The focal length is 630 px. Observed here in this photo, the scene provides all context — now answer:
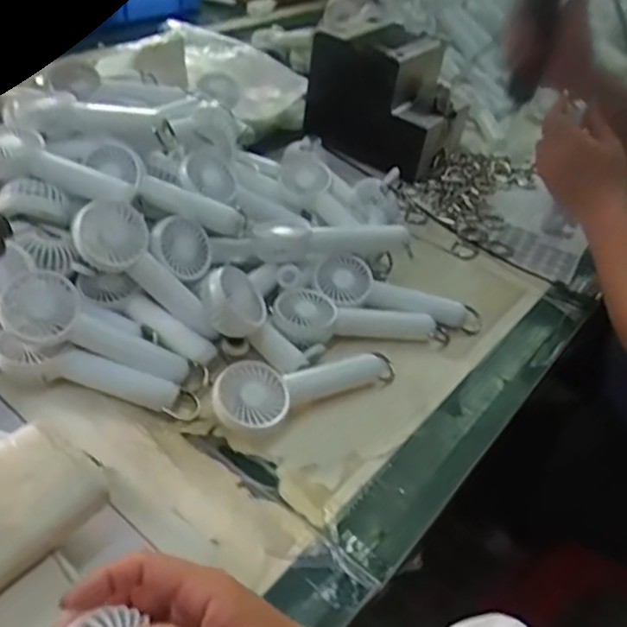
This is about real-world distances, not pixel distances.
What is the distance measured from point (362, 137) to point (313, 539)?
545mm

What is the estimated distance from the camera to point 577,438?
67.6 cm

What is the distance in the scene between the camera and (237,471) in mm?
463

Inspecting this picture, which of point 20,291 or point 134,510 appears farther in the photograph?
point 20,291

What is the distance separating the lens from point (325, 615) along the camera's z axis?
1.296 ft

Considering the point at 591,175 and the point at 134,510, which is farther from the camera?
the point at 591,175

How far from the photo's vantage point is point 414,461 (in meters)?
0.487

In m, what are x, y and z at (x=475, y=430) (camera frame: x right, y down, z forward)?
(0.133, 0.096, 0.518)

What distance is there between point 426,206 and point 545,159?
0.484 feet

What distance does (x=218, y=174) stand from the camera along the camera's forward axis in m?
0.605

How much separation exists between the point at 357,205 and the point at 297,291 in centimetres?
16.4

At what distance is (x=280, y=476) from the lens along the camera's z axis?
465mm

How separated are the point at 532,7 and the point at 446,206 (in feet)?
0.785

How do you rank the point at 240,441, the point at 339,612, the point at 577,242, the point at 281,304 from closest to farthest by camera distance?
the point at 339,612
the point at 240,441
the point at 281,304
the point at 577,242

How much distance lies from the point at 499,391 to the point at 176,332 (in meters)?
0.285

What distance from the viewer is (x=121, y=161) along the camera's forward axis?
0.576 m

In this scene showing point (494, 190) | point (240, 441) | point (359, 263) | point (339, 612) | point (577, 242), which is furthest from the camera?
point (494, 190)

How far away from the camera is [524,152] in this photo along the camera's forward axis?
863mm

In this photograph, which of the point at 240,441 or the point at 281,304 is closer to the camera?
the point at 240,441

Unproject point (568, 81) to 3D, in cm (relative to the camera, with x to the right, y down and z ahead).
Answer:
(29.2, -26.5, 72.4)

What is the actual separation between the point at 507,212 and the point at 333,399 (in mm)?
418

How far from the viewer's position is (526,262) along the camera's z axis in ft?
2.303

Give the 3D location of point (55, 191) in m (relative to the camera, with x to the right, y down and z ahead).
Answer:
(-0.226, -0.107, 0.555)
